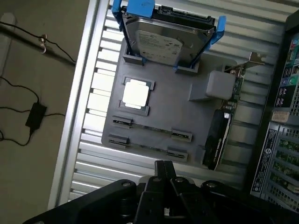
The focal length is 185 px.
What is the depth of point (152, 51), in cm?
27.7
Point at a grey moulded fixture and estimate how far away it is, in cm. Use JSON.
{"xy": [173, 117], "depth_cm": 34.0}
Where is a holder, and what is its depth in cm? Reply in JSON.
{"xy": [173, 107], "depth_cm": 34.0}
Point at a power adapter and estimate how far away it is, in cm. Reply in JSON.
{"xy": [35, 115], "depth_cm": 120.7}
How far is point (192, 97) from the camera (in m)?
0.314
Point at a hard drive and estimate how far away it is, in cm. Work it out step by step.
Location: (168, 42)
Edges: (123, 25), (208, 45)
Span in pixels = √((208 - 123)² + (45 - 25)²) = 87 px
Physical span ≈ 10.4 cm
Depth = focal length · physical span / span in pixels = 185 · 10.4 / 87 = 22.1 cm
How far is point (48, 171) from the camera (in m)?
1.239
